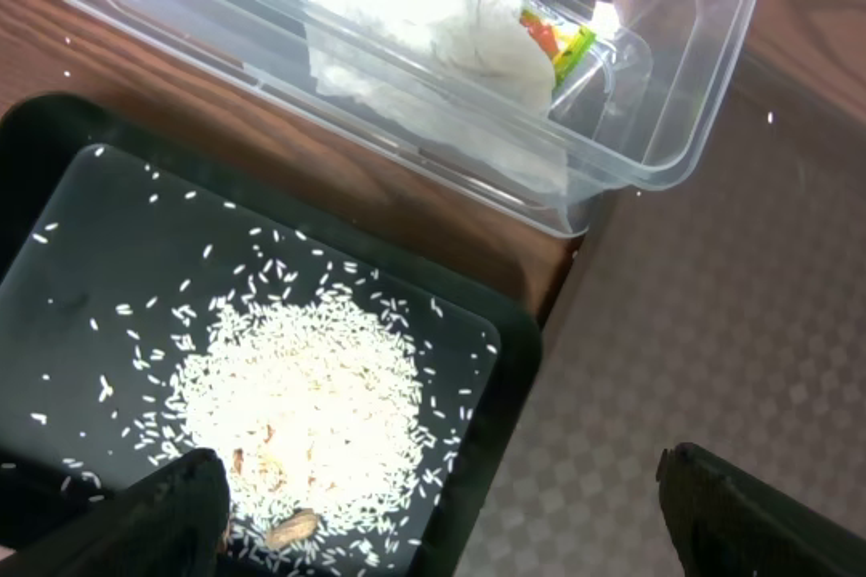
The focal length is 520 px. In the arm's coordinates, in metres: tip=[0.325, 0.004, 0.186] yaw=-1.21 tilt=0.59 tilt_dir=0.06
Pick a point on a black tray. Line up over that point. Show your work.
Black tray: at (7, 505)
Going straight down, the gripper lands at: (367, 387)
Offset right in the image ≈ -0.168 m
Offset up in the image ≈ -0.055 m
Image right, in the arm's axes = (cos(yaw), sin(yaw)) = (cos(-1.21), sin(-1.21)) = (0.353, -0.936)
Image up, in the arm's axes = (-sin(yaw), cos(yaw)) = (0.936, 0.353)
Move = offset right × image right + offset up × image up = -0.168 × (0.353, -0.936) + (-0.055) × (0.936, 0.353) = (-0.111, 0.138) m
Target = tip + move = (0.325, 0.004) + (-0.111, 0.138) = (0.214, 0.142) m
Distance to move = √((-0.111)² + 0.138²) = 0.177 m
Lined up before the move (within 0.02 m)? 0.177 ≥ 0.02, so no
